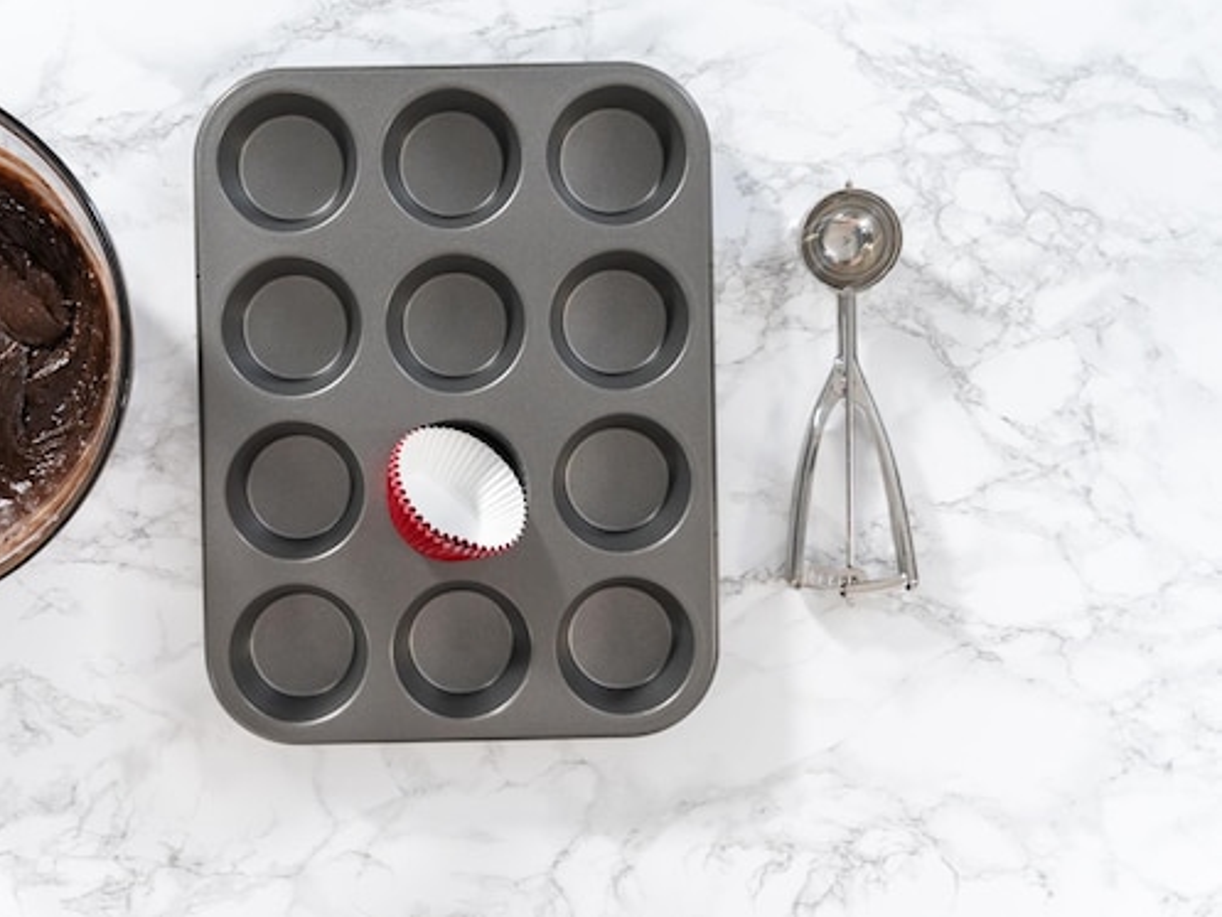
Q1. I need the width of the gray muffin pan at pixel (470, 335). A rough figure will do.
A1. 10 inches

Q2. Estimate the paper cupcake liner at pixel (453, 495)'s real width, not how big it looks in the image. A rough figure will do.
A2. Around 3 inches, I'd say.

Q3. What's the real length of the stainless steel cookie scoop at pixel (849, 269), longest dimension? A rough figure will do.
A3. Approximately 8 inches.

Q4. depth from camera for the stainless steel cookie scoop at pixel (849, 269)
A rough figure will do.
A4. It's about 43 inches away.

